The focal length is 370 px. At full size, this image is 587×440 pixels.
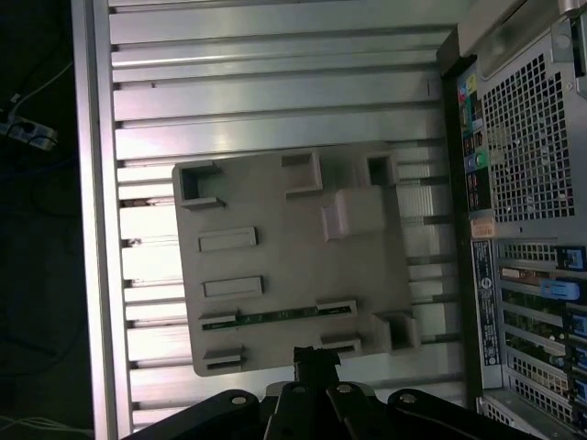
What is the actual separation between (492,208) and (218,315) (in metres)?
0.258

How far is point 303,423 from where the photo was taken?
3.46 inches

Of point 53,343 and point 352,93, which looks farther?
point 53,343

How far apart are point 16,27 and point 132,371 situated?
1.369 metres

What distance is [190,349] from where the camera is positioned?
13.92 inches

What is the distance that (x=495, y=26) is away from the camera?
268 millimetres

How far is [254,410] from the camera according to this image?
0.102m

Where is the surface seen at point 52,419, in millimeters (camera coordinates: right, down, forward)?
(-747, 606, 1122)

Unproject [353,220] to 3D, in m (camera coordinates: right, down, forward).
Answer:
(0.037, -0.003, 0.218)

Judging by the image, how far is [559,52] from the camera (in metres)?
0.224

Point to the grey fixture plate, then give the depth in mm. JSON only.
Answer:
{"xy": [276, 211], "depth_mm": 352}

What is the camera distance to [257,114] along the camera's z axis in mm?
366

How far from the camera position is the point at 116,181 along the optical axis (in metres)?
0.360

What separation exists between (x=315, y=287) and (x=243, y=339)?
0.085 meters

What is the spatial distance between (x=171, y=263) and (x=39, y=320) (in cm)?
105.6

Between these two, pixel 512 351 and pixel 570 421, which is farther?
pixel 512 351

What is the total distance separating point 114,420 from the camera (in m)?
0.349
